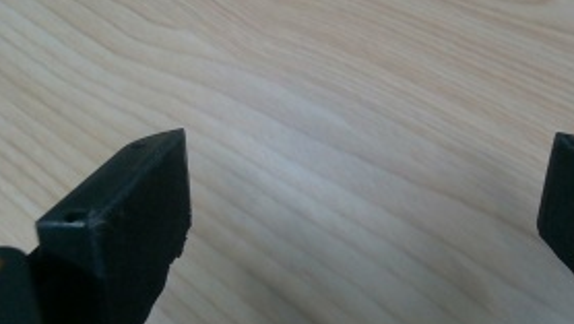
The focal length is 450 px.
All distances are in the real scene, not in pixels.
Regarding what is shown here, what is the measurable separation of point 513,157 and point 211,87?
100 millimetres

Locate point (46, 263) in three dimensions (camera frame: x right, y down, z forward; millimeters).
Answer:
(-33, 14, 66)

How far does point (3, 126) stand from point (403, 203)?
0.432ft

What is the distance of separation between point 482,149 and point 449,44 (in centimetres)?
4.4

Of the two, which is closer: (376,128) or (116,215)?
(116,215)

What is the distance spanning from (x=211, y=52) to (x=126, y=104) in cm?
3.4

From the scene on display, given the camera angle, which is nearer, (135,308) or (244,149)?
(135,308)

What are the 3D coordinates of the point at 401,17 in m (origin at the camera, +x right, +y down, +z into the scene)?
(0.043, -0.055, 0.164)

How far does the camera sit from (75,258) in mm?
65

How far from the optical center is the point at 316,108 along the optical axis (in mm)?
147

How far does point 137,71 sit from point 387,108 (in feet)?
0.291

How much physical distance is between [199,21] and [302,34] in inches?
1.59

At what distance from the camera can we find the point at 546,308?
111 millimetres

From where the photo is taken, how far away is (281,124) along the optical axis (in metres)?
0.145

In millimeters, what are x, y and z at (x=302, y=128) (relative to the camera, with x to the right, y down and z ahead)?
(5, -11, 144)

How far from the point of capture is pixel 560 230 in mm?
86

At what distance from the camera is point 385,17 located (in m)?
0.165

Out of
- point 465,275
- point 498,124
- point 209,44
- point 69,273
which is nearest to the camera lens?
point 69,273

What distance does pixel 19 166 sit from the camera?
0.478ft

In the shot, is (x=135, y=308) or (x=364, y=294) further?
(x=364, y=294)

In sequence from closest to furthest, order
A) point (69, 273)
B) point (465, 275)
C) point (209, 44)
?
point (69, 273) → point (465, 275) → point (209, 44)

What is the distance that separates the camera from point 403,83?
149mm

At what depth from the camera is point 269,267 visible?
0.404 feet
